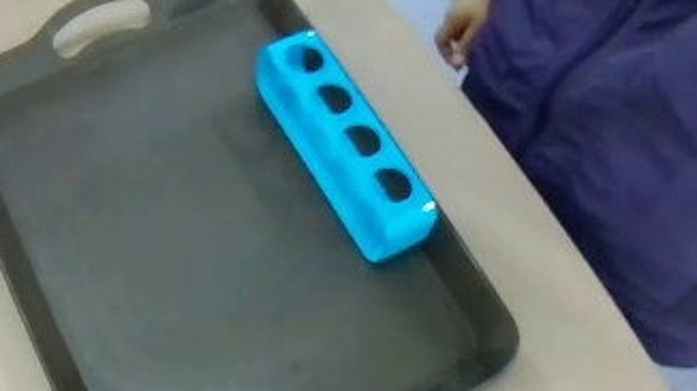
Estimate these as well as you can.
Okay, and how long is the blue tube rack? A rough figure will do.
My estimate is 17cm.
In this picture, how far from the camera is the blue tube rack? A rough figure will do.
I'd say 51cm.
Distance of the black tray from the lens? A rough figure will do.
Depth: 52cm.
